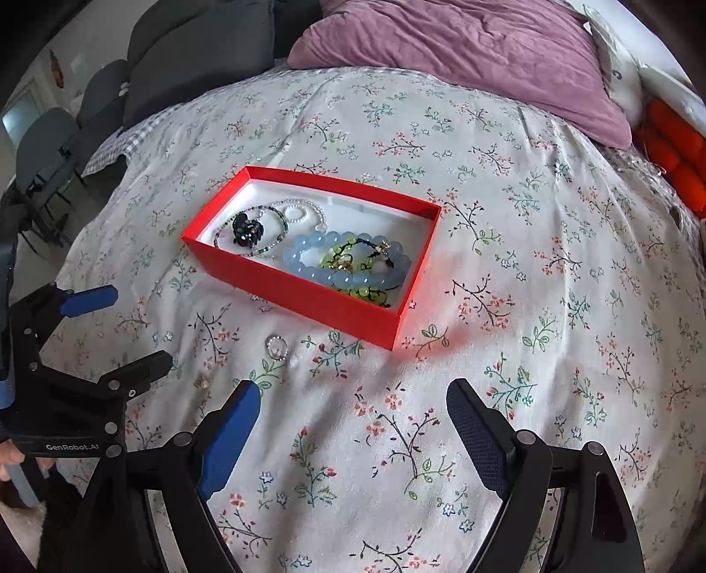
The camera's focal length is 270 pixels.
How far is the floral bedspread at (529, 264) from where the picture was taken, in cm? 20.7 cm
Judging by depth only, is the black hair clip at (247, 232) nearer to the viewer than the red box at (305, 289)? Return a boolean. false
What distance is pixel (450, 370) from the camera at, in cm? 17.1 cm
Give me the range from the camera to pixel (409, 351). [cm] 18.4 cm
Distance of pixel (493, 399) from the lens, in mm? 162 mm
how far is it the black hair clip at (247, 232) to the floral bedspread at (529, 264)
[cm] 23.9 cm
